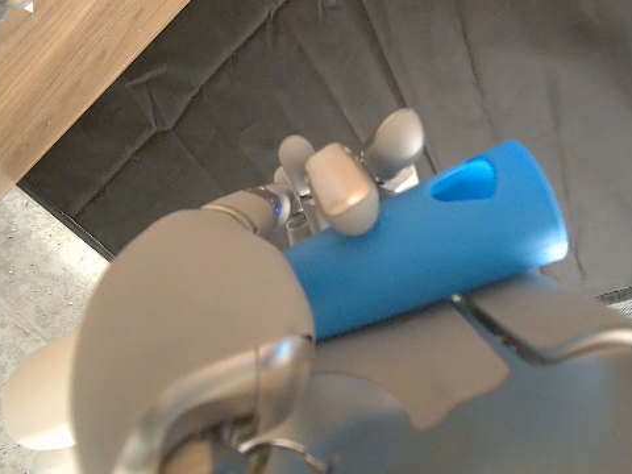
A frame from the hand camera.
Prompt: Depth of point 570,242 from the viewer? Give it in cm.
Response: roughly 55.3 centimeters

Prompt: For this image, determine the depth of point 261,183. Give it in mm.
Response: roughly 585 millimeters

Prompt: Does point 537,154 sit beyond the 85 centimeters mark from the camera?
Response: no

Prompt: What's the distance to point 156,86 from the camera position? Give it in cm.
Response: roughly 51.7 centimeters

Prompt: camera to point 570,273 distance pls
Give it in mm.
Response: roughly 587 millimeters

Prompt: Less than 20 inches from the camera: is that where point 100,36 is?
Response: yes

